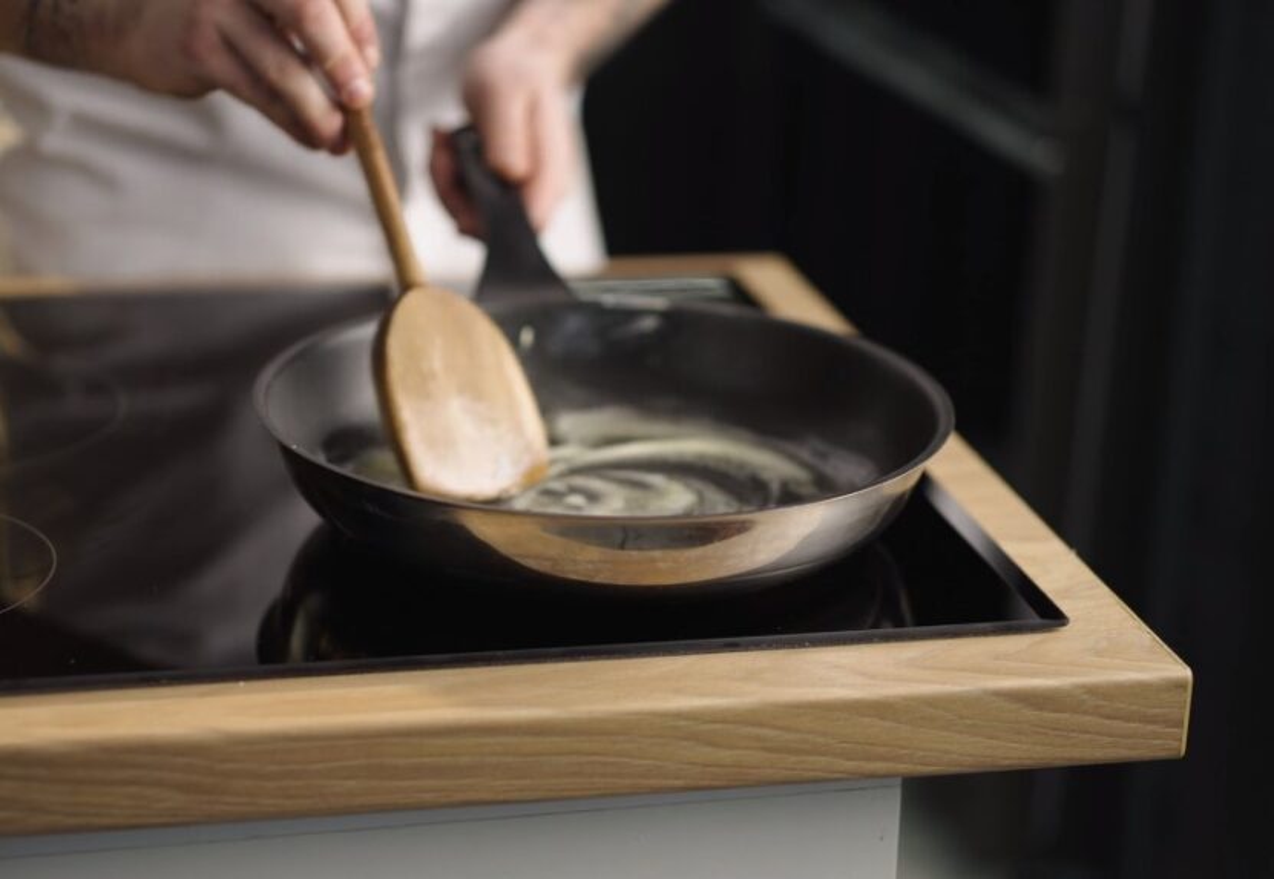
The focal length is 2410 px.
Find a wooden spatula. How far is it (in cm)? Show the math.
Position in the image: (445, 370)
Opposite edges: (350, 112), (494, 496)
Apparent size = sqrt((494 - 350)^2 + (496 - 112)^2) = 410 px
Actual size ≈ 16.1 cm
Distance = focal length * actual size / apparent size = 2410 * 16.1 / 410 = 94.6 cm
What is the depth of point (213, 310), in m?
1.152
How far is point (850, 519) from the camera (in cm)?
81.7
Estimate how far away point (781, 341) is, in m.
1.007
